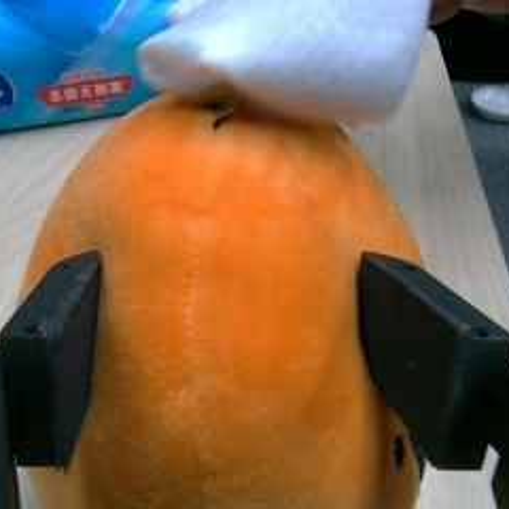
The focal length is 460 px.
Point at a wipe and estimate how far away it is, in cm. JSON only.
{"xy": [317, 58], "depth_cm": 9.3}
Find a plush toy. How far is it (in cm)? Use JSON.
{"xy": [225, 200], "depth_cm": 8.3}
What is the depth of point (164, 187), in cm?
8.6
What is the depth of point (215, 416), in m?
0.073
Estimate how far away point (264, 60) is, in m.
0.094
